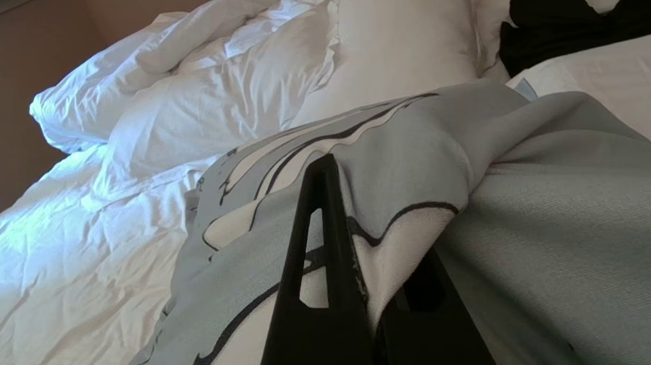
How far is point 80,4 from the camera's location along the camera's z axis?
110.34 inches

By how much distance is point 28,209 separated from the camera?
54.38 inches

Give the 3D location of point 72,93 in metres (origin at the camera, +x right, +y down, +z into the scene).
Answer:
(-0.834, -0.292, 1.504)

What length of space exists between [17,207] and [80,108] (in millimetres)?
364

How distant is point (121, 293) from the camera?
0.88m

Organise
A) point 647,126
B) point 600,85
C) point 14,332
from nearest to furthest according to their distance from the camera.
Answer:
point 647,126 < point 600,85 < point 14,332

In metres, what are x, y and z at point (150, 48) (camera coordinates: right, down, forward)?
(-0.578, -0.440, 1.516)

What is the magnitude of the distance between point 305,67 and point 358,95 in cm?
18.5

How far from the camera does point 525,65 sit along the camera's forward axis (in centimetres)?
98.2

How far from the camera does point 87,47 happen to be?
2795mm

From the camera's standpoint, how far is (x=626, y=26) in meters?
0.89

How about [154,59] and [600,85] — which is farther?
[154,59]

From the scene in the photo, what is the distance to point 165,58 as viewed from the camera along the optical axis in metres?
1.54

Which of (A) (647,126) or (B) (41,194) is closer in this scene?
(A) (647,126)

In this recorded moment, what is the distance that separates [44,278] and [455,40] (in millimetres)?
1036

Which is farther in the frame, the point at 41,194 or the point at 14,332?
the point at 41,194

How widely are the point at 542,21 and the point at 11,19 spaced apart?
2.57 m

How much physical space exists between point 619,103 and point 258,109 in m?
0.72

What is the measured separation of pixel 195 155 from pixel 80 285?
400mm

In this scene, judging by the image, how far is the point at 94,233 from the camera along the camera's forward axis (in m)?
1.12

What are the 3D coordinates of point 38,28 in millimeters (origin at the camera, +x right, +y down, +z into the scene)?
(-1585, -850, 2522)

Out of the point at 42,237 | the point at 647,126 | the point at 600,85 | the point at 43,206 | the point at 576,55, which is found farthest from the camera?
the point at 43,206

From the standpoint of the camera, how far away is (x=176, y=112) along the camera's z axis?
46.15 inches
